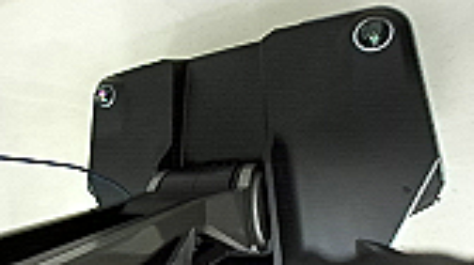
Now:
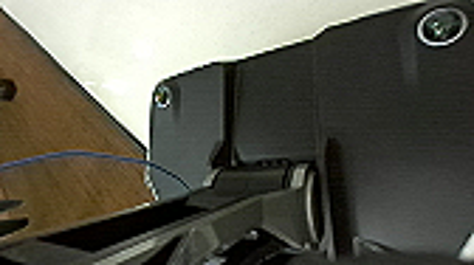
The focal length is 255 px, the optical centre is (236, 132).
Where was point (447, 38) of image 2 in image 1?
[379, 43]
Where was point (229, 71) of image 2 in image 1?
[179, 70]
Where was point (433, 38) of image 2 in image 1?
[366, 43]
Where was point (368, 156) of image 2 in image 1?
[311, 156]
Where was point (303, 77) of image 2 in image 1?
[252, 78]
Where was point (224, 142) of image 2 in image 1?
[171, 144]
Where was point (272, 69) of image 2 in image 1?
[222, 69]
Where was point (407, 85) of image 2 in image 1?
[346, 88]
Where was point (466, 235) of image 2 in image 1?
[396, 226]
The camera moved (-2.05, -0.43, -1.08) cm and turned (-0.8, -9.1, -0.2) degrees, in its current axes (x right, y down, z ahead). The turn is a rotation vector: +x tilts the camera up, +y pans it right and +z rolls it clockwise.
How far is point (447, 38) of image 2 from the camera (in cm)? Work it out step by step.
Same point in image 1: (379, 43)
Lens distortion: small
Corrected for the turn = (379, 43) rotated by (0.8, 9.1, 0.2) degrees = (439, 29)
Parallax in y = 29 - 38 = -9 px, too small to triangulate
Estimated depth ≈ 35.1 cm
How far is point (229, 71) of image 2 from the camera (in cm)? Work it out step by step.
Same point in image 1: (179, 70)
Lens distortion: small
Corrected for the turn = (179, 70) rotated by (0.8, 9.1, 0.2) degrees = (220, 68)
Parallax in x = 220 - 229 = -9 px, too small to triangulate
Estimated depth ≈ 55.8 cm
